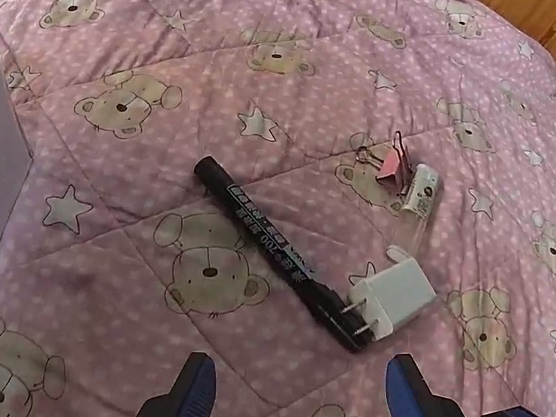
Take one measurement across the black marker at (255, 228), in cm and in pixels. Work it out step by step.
Physical size ≈ 13.5 cm
Edges: (196, 164), (363, 347)
Apparent size = √((363 - 196)² + (347 - 164)²) = 248 px
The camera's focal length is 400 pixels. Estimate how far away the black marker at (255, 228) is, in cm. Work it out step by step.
Depth = focal length × physical size / apparent size = 400 × 13.5 / 248 = 21.8 cm
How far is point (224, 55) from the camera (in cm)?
26.6
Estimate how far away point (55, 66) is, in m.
0.217
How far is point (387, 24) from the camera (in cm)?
33.8
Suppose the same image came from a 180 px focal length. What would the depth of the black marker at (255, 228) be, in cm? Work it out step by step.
Depth = focal length × physical size / apparent size = 180 × 13.5 / 248 = 9.8 cm
